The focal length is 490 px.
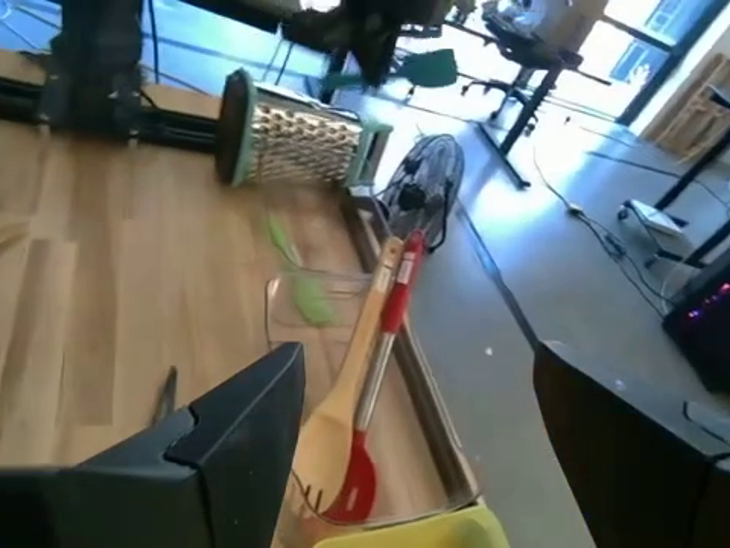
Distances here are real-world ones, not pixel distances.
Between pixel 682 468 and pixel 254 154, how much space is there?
688mm

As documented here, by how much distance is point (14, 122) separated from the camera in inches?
26.18

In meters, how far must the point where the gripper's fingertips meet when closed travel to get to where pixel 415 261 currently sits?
0.46

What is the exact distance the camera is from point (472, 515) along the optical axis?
441 millimetres

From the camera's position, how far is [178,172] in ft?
2.38

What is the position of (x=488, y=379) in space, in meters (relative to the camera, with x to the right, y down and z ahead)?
(0.486, 0.414, 1.913)

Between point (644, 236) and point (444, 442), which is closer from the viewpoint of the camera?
point (444, 442)

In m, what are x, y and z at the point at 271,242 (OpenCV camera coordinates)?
(-0.131, -0.044, 0.695)

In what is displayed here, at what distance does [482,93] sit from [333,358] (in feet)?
13.94

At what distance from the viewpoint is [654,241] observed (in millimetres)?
3413

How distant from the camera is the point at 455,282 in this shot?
228.2 cm

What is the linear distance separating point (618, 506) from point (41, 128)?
0.80m

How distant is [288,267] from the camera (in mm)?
673

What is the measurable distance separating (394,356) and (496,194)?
8.855 ft

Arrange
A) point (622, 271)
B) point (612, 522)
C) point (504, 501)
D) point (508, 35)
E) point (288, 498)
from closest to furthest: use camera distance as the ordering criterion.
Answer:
point (612, 522) < point (288, 498) < point (504, 501) < point (508, 35) < point (622, 271)

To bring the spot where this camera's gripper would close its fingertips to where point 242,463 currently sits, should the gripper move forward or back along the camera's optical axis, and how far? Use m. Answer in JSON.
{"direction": "back", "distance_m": 0.039}

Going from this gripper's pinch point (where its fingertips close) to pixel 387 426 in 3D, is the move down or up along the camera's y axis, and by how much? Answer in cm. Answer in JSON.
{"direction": "down", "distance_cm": 15.0}

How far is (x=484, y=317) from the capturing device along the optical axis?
7.157 feet

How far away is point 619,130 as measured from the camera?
4938mm

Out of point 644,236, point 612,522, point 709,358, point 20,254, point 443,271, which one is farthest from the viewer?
point 644,236

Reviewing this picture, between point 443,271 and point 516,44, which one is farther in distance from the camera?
point 516,44

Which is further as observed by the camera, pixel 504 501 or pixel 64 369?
pixel 504 501

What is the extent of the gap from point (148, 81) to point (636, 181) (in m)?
4.45

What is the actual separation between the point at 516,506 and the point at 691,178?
9.067 ft

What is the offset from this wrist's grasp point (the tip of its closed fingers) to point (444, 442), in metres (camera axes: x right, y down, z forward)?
(0.075, 0.167, 0.431)

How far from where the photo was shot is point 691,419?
0.223 ft

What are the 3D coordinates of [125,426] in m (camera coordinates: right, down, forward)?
(-0.217, 0.138, 0.448)
